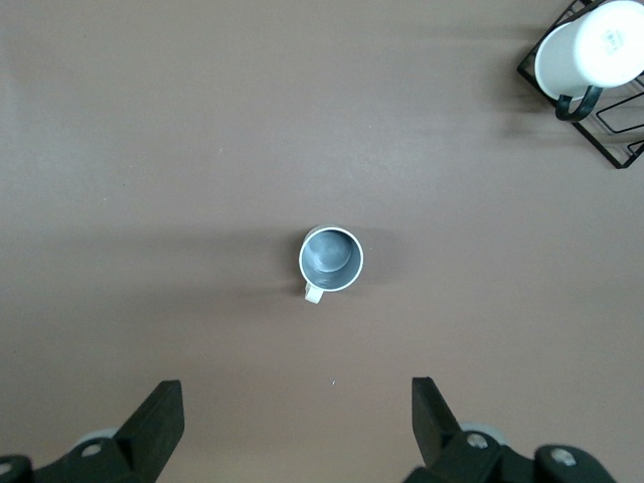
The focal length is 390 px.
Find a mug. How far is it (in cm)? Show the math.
Location: (594, 54)
Edge pixels: (576, 19), (614, 85)
Span in the image = sqrt((614 - 576)^2 + (85 - 19)^2) = 76 px
Real span: about 8.4 cm
Distance = focal length * real span / span in the image = 390 * 8.4 / 76 = 43.1 cm
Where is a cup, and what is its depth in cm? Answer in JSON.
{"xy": [332, 257], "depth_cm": 58.6}
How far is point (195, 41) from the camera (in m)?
0.54
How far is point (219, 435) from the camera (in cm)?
63.0
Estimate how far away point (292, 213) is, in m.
0.58
